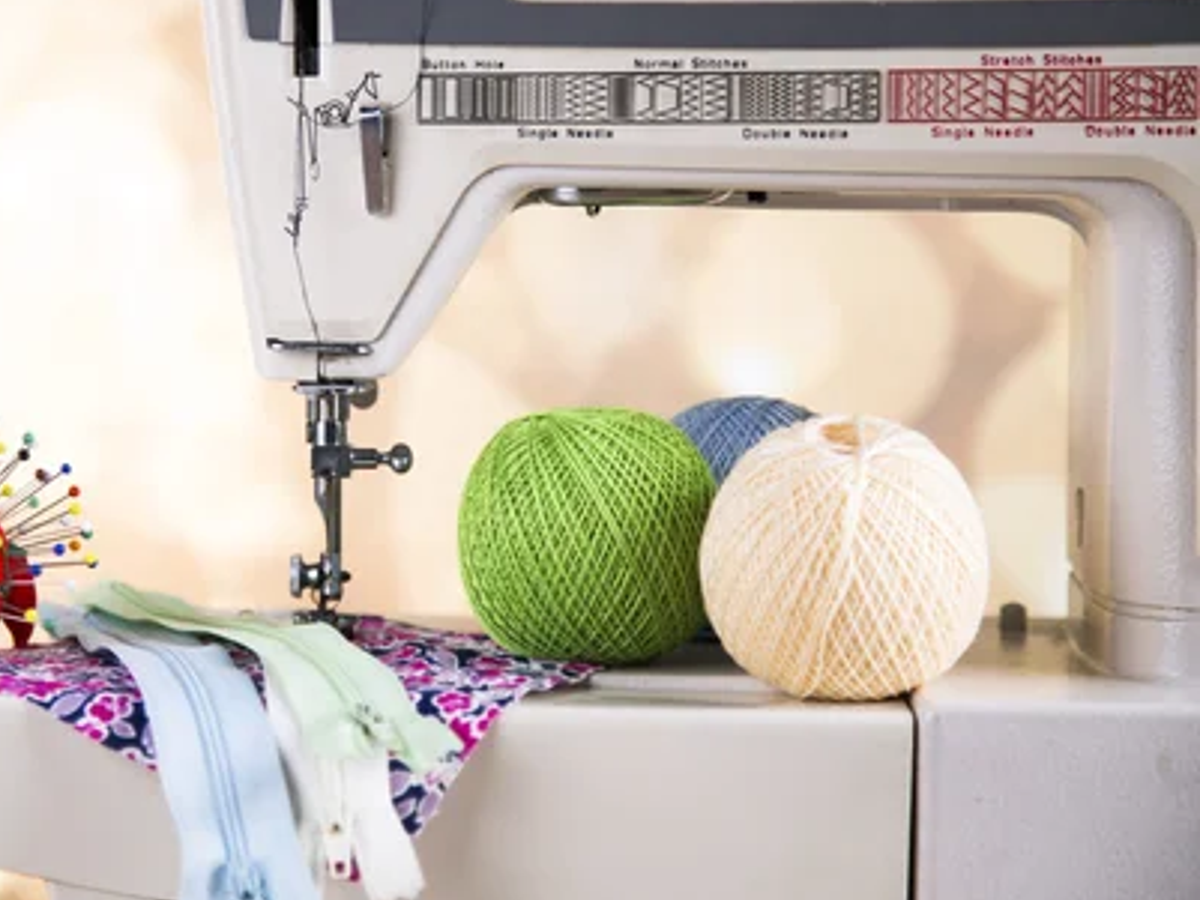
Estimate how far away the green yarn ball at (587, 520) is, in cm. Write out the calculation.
Edges: (457, 514), (708, 514)
Real size ~ 6.8 cm
Apparent size = 708 - 457 = 251 px
Focal length ~ 3810 px
Depth = focal length * real size / apparent size = 3810 * 6.8 / 251 = 103.2 cm
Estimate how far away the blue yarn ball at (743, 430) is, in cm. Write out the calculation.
Edges: (716, 483), (813, 412)
Real size ~ 3.5 cm
Apparent size = sqrt((813 - 716)**2 + (483 - 412)**2) = 120 px
Depth = focal length * real size / apparent size = 3810 * 3.5 / 120 = 111.1 cm
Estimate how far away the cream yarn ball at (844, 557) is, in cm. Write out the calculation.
Edges: (698, 557), (990, 557)
Real size ~ 7.6 cm
Apparent size = 990 - 698 = 292 px
Depth = focal length * real size / apparent size = 3810 * 7.6 / 292 = 99.2 cm
